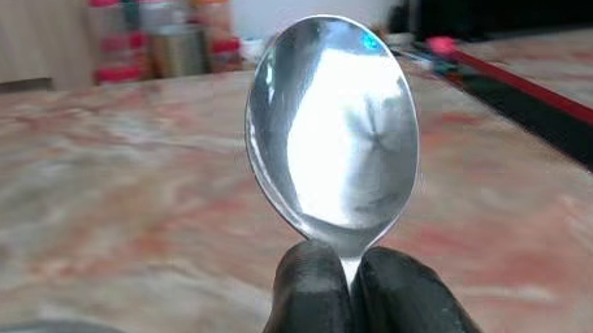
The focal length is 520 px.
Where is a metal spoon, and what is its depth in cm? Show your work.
Position in the image: (334, 133)
Edges: (259, 61), (407, 199)
Span in pixels = √((407 - 259)² + (199 - 61)²) = 202 px
Actual span ≈ 4.6 cm
Depth = focal length × actual span / span in pixels = 520 × 4.6 / 202 = 11.8 cm
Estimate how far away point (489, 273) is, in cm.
31.9
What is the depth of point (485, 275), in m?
0.319
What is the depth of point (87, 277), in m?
0.348
